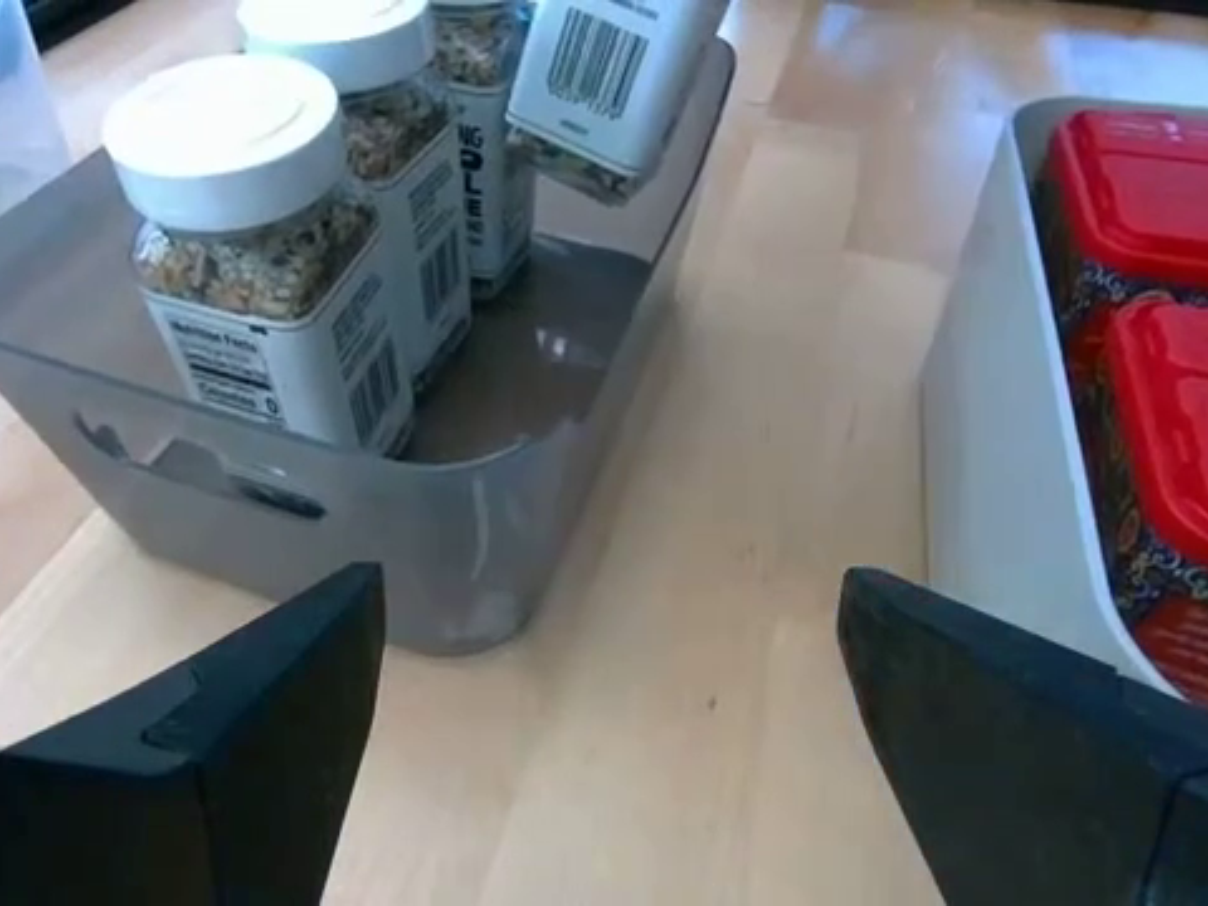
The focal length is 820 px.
<question>Looking at the picture, what's the actual width of the white round lid at [222, 134]? Report lengths in centimeters. Number only.</question>
<answer>4.2</answer>
<question>Okay, the white-lidded spice jar at [255, 255] versus the labelled jar at [502, 247]: which one's closer to the camera?</question>
<answer>white-lidded spice jar</answer>
<question>What's the as-the-crow-flies distance from the grey tray at [255, 504] to the labelled jar at [502, 247]? Report lengths in centimeters. Number only.</question>
<answer>13.5</answer>
